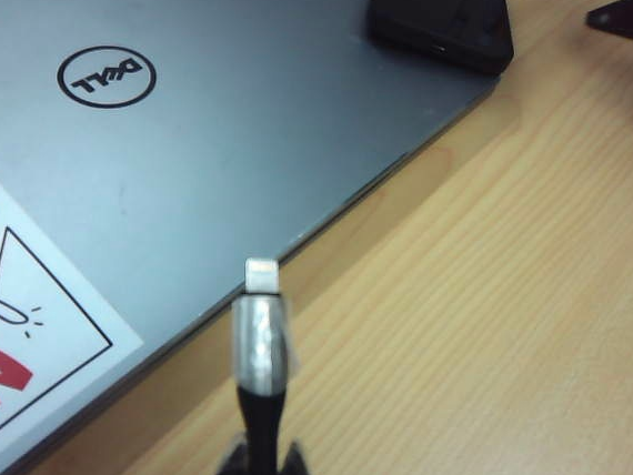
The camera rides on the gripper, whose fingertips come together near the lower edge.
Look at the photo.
Question: How much does the wrist need to advance for the fingertips to be even with the laptop? A rough figure will do.
Answer: 5 inches

Question: Compute the distance from the fingertips to the white red-lettered sticker. A rough figure will do.
Answer: 4 inches

Question: Whether the laptop is to the gripper's right. (yes/no)
Answer: no

